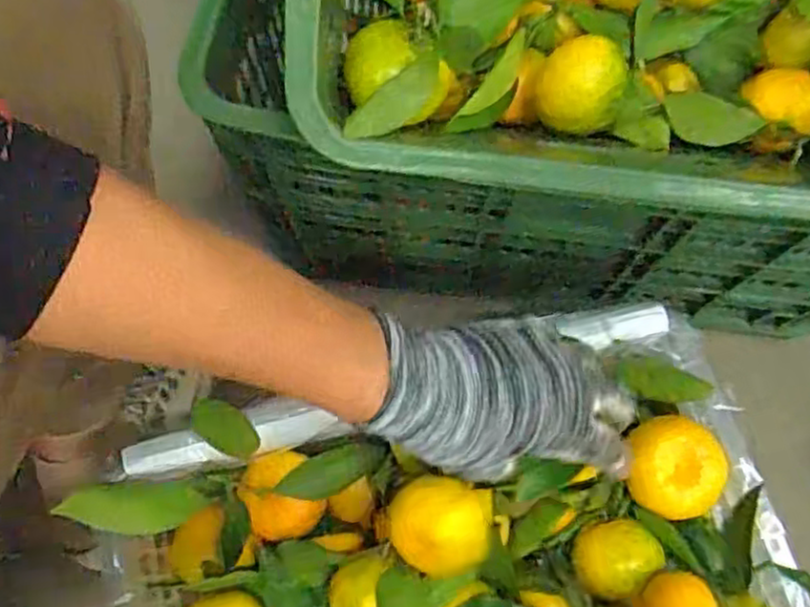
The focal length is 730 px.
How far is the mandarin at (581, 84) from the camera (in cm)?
45.0
